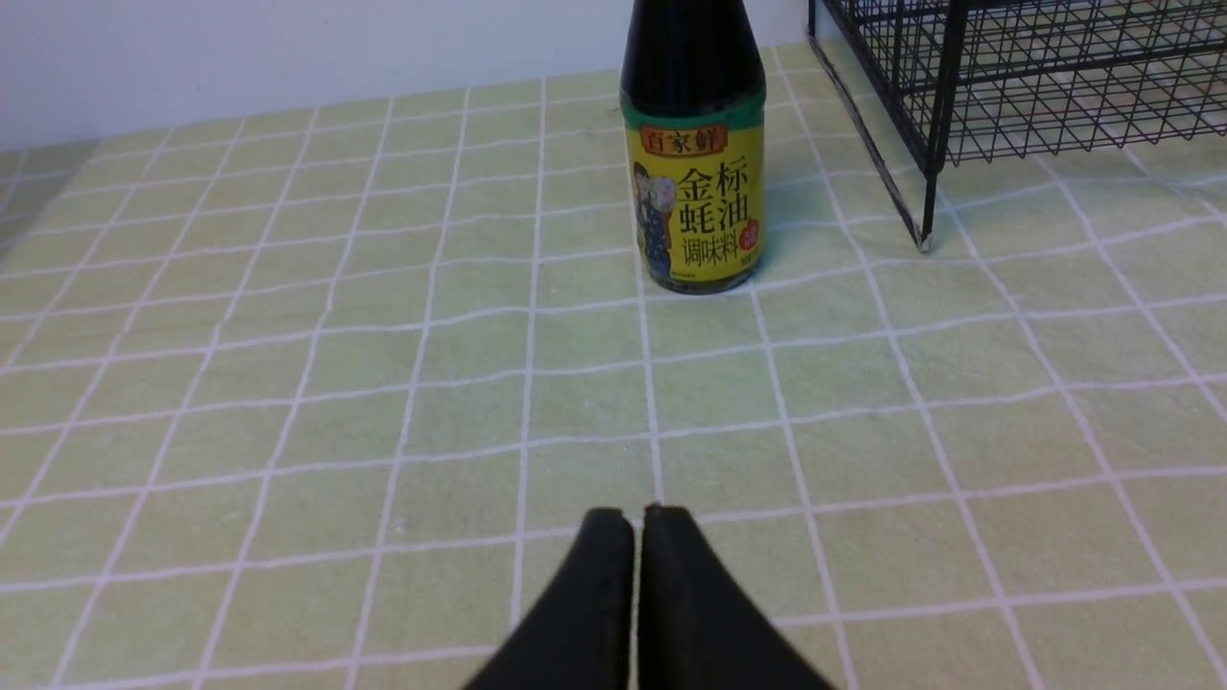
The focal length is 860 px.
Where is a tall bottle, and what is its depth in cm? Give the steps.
Location: (692, 63)
Opposite edges: (628, 147), (763, 147)
Size in pixels = 763 - 628 = 135 px
Real size: about 5.2 cm
Depth = focal length * real size / size in pixels = 860 * 5.2 / 135 = 33.1 cm
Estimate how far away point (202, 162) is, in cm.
51.4
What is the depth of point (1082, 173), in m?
0.403
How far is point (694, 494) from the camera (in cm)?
29.4
